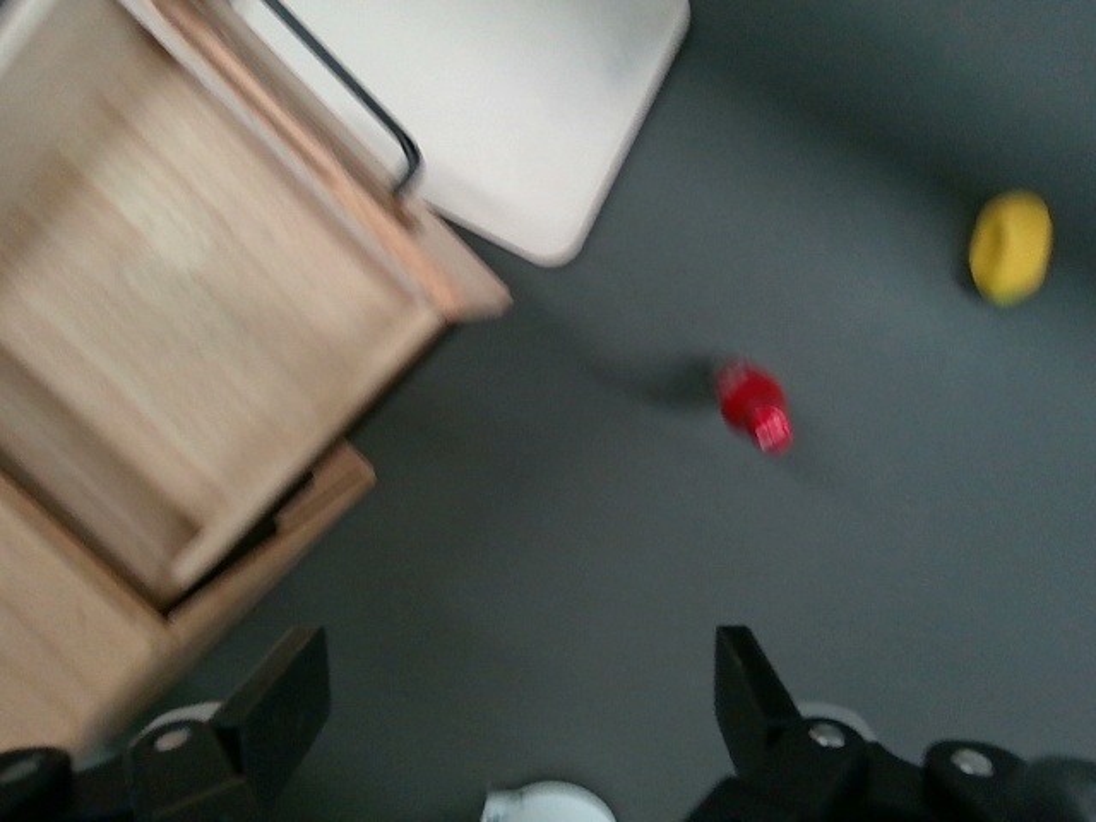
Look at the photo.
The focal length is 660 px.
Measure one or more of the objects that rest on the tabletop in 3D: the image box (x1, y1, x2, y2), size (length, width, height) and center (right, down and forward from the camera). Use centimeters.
red bottle: [714, 360, 793, 454]; [4.6, 3.9, 18.8]; [16.6, -1.4, 55.4] cm
yellow cylinder: [969, 190, 1053, 307]; [9.9, 5.6, 4.5]; [40.6, -14.4, 57.5] cm

